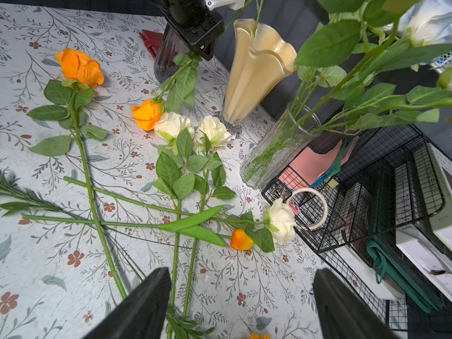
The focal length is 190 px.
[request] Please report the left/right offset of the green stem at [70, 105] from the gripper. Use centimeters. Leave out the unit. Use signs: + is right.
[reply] -31
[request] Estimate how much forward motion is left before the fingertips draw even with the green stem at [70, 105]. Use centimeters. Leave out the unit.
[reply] 29
